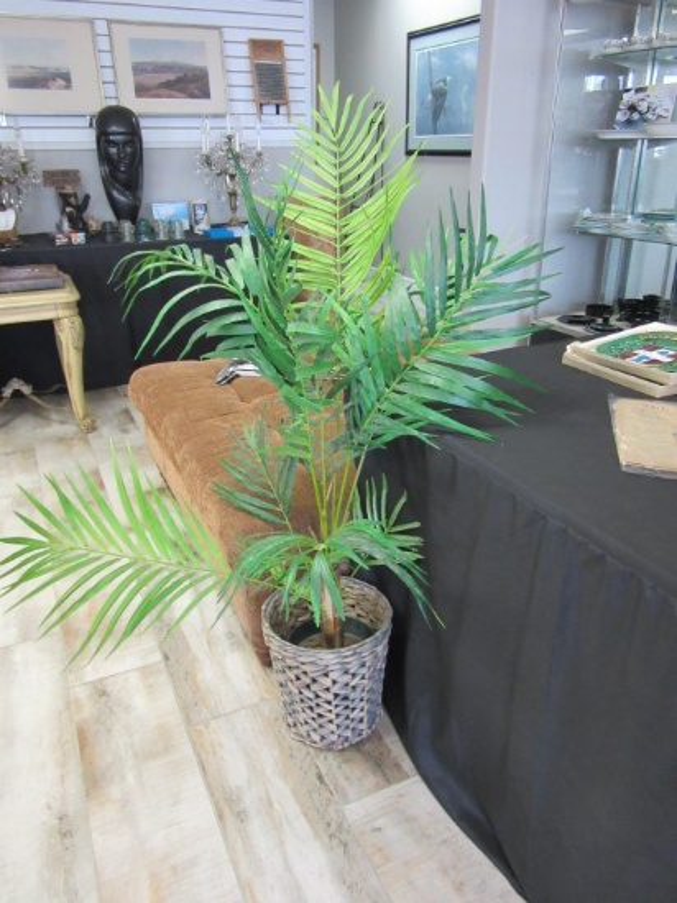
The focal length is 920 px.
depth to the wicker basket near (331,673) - 6.6 feet
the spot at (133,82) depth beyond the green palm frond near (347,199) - 6.2 feet
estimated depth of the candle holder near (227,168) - 13.5 feet
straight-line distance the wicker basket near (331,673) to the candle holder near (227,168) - 9.1 feet
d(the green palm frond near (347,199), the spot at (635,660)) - 3.6 feet
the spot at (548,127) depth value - 10.3 feet
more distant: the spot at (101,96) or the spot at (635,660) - The spot at (101,96)
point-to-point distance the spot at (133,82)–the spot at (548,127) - 5.9 feet
